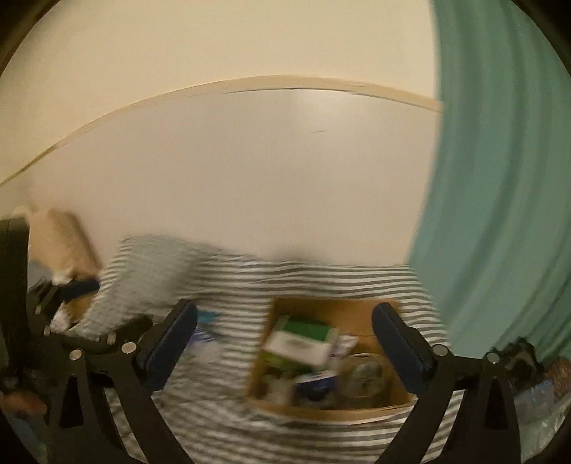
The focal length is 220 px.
- Compute the depth of the point at <176, 256> in camera coordinates. Answer in a sentence.
- The camera is 0.536 m from the point at <176, 256>.
- Range to the point at <295, 329>? Answer in a sentence.
- It's about 0.339 m away.
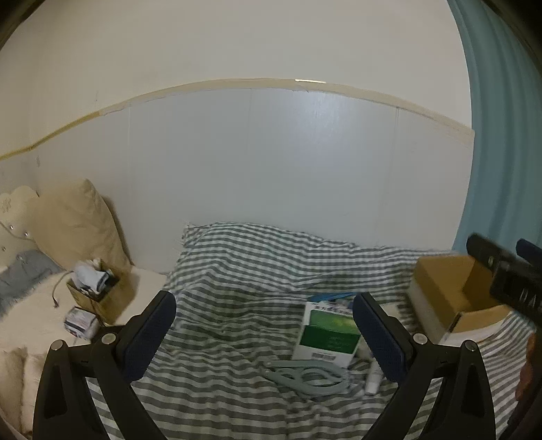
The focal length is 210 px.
- Compute the depth of the point at <351, 243> in camera coordinates. Answer in a sentence.
- The camera is 0.576 m from the point at <351, 243>.
- Range to the point at <279, 130>? Answer in a sentence.
- It's about 0.512 m away.
